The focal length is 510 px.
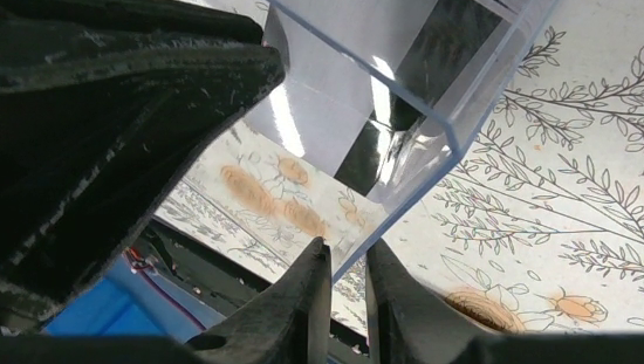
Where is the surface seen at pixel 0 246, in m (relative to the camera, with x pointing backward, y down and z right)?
(-0.097, 0.012, -0.060)

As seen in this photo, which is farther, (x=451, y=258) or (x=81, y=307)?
(x=81, y=307)

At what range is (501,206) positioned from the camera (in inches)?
7.07

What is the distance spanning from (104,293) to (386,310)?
0.852 meters

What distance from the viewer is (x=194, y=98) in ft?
0.374

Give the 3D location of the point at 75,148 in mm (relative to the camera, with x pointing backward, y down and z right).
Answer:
(-101, -7, -48)

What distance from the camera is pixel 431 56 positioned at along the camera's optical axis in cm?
11.1

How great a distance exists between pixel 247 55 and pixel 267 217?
196 mm

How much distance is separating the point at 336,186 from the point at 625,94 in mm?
135

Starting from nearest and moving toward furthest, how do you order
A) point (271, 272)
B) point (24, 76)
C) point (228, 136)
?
point (24, 76), point (228, 136), point (271, 272)

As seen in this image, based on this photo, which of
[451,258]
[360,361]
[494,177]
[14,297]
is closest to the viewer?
[14,297]

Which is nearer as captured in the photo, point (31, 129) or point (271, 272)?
point (31, 129)

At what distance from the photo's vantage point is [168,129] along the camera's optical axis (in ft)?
0.376

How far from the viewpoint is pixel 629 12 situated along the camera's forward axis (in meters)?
0.110

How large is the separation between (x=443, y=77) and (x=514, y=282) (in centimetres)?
12.8

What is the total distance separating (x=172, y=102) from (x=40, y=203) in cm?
3.2

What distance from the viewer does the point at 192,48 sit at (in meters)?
0.109

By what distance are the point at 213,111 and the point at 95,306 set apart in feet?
2.663

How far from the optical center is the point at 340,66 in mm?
129

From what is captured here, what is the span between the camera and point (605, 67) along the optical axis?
0.121 meters

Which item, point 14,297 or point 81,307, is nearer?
point 14,297

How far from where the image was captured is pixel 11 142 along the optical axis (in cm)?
9.2

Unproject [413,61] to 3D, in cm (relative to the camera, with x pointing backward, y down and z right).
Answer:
(-11.4, -2.7, 2.1)
